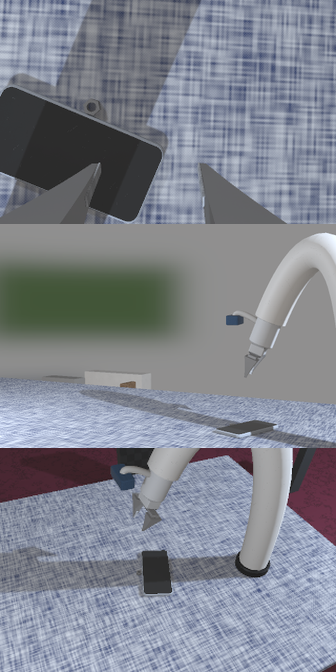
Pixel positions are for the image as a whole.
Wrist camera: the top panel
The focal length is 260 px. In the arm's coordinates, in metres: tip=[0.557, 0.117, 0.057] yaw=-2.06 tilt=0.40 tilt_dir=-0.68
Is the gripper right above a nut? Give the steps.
Nut: pixel (87, 107)
Going straight down, the gripper lands at: (149, 131)
Offset right in the picture ≈ -0.055 m
Offset up in the picture ≈ 0.022 m
Picture right, in the arm's axes = (cos(yaw), sin(yaw)) = (cos(-2.06), sin(-2.06)) = (-0.470, -0.883)
Picture up, in the arm's axes = (-sin(yaw), cos(yaw)) = (0.883, -0.470)
Move = offset right × picture right + offset up × picture up = -0.055 × (-0.470, -0.883) + 0.022 × (0.883, -0.470) = (0.045, 0.038) m
Target = tip + move = (0.557, 0.117) + (0.045, 0.038) = (0.602, 0.155) m
Length of the move = √(0.045² + 0.038²) = 0.059 m
Lined up (within 0.02 m)? 0.059 ≥ 0.02, so no
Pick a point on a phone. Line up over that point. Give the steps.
Phone: pixel (65, 145)
Going straight down, the gripper lands at: (149, 131)
Offset right in the picture ≈ -0.071 m
Offset up in the picture ≈ -0.011 m
Picture right, in the arm's axes = (cos(yaw), sin(yaw)) = (cos(-2.06), sin(-2.06)) = (-0.470, -0.883)
Picture up, in the arm's axes = (-sin(yaw), cos(yaw)) = (0.883, -0.470)
Move = offset right × picture right + offset up × picture up = -0.071 × (-0.470, -0.883) + (-0.011) × (0.883, -0.470) = (0.024, 0.068) m
Target = tip + move = (0.557, 0.117) + (0.024, 0.068) = (0.581, 0.185) m
Length of the move = √(0.024² + 0.068²) = 0.072 m
Lined up before moving (within 0.02 m)? 0.072 ≥ 0.02, so no
